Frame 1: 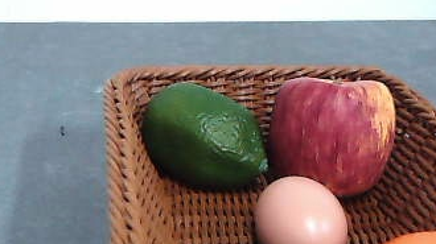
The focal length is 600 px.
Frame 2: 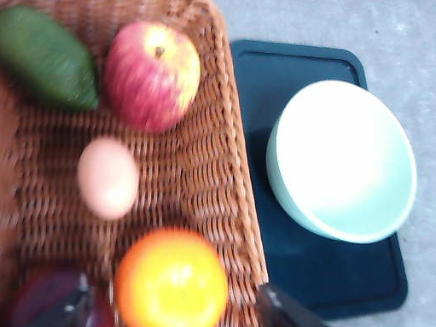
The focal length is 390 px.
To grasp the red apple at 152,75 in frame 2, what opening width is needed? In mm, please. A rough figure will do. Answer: About 67 mm.
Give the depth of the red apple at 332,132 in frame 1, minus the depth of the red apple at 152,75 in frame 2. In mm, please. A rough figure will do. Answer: 68 mm.
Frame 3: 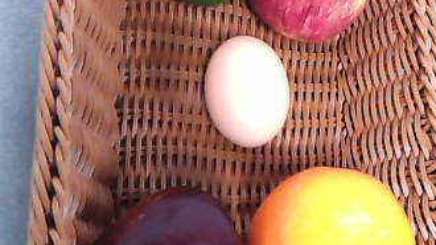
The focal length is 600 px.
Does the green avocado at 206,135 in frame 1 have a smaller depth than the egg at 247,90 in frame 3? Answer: No.
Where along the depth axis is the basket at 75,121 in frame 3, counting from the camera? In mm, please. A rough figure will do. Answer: About 251 mm.
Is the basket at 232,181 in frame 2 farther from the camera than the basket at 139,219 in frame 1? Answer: Yes.
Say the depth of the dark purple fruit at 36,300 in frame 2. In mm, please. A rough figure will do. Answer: About 223 mm.
